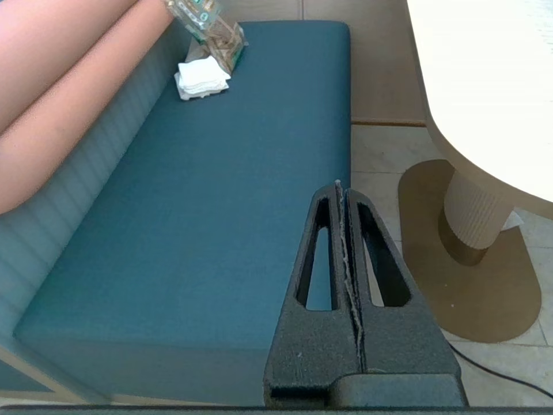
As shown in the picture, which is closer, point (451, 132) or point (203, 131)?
point (451, 132)

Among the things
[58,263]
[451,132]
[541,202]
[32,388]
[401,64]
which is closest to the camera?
[541,202]

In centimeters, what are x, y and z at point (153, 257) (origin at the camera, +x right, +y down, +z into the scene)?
(-22.0, 9.1, 69.9)

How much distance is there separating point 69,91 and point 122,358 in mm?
476

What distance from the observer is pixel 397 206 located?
1.332 metres

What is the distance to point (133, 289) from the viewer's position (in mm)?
659

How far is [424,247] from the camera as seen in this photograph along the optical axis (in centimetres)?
116.7

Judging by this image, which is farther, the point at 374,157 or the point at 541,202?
the point at 374,157

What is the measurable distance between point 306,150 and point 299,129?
0.269 feet

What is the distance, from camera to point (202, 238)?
2.348 ft

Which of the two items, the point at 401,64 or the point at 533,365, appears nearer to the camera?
the point at 533,365

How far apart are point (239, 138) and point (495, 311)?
2.770 feet

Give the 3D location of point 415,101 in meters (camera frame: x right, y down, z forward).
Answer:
(0.613, -0.467, 1.615)

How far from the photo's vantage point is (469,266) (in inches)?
43.58

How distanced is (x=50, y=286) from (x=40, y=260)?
5.2 cm

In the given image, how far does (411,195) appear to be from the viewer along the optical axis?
1.323 metres

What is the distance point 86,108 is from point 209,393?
606mm

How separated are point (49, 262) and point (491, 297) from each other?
1.091 meters

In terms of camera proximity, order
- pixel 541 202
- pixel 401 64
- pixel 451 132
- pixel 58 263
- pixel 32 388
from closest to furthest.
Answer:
1. pixel 541 202
2. pixel 451 132
3. pixel 58 263
4. pixel 32 388
5. pixel 401 64

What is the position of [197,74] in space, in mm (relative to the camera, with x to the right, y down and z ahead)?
(-218, -376, 1079)

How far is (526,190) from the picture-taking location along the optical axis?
0.332m

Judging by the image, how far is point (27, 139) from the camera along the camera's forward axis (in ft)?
1.986

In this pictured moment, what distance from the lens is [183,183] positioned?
0.824m
